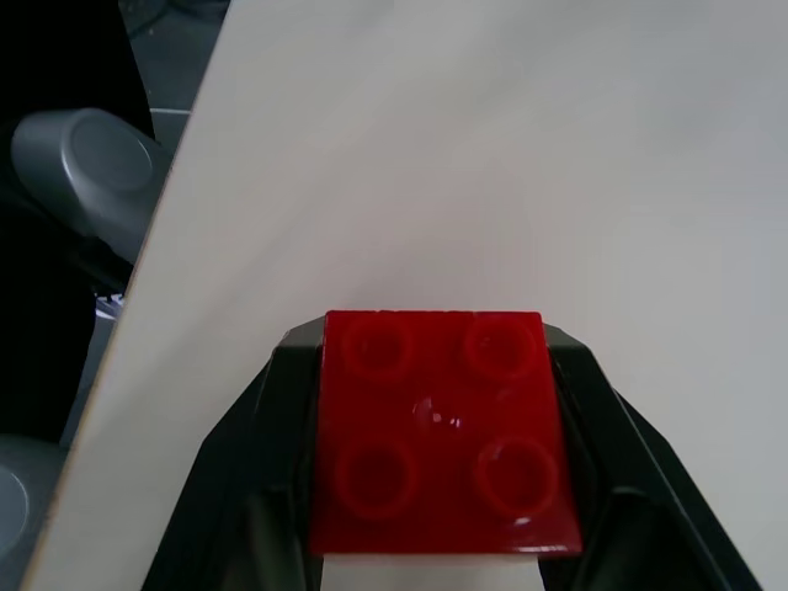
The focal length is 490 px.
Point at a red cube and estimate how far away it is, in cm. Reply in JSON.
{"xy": [445, 431], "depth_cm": 6.4}
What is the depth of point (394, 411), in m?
0.065
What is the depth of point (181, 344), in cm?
15.1
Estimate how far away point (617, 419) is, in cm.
6.4
